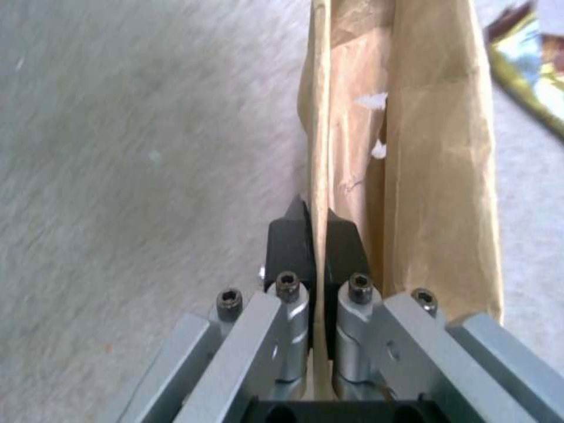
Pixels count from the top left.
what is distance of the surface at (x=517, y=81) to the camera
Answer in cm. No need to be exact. 33 cm
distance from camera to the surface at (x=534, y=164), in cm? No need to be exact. 31 cm
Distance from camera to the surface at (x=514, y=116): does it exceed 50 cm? No
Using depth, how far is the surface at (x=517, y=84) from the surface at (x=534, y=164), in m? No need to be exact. 0.07 m
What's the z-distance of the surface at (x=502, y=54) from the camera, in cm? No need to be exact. 33 cm
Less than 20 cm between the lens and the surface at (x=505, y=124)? No
